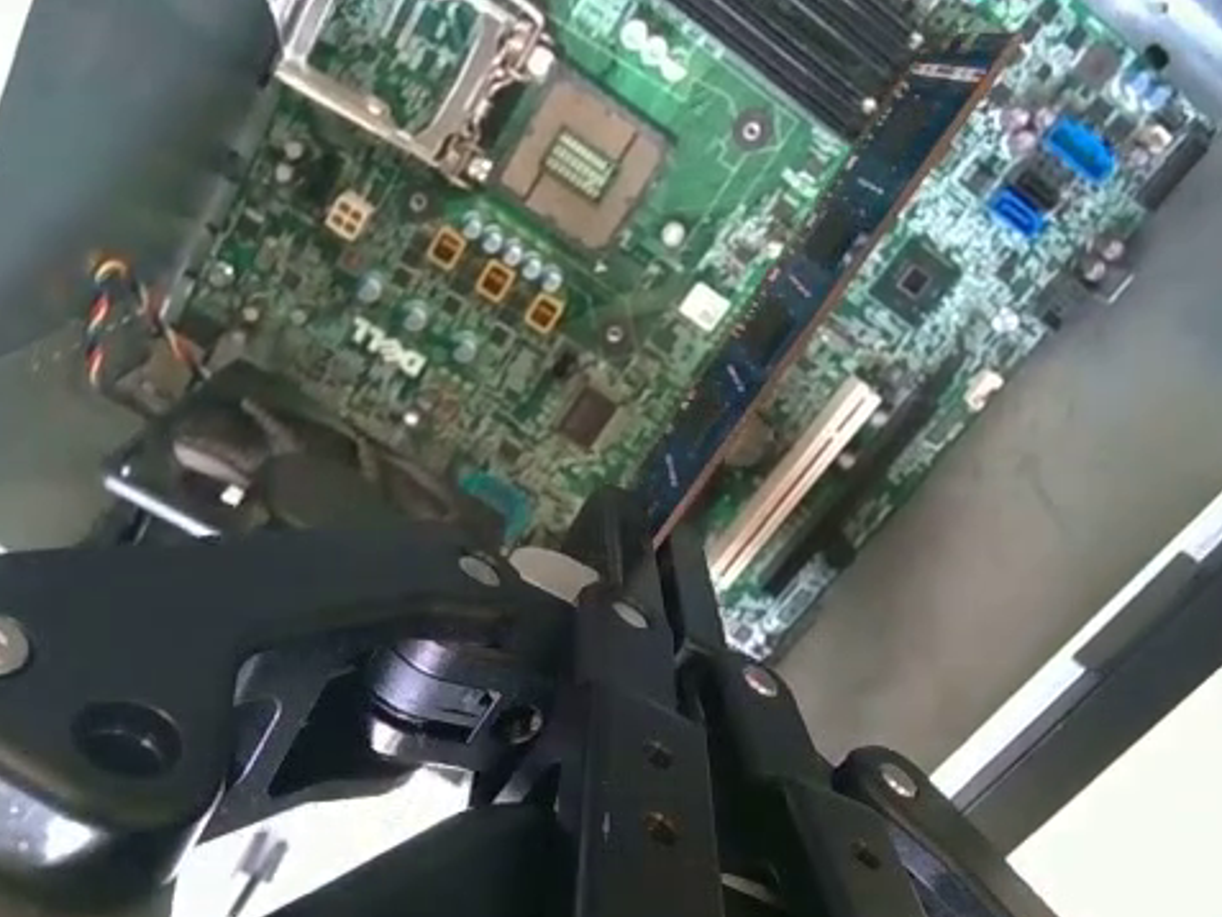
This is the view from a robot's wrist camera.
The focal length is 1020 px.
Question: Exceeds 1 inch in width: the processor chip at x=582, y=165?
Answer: Yes.

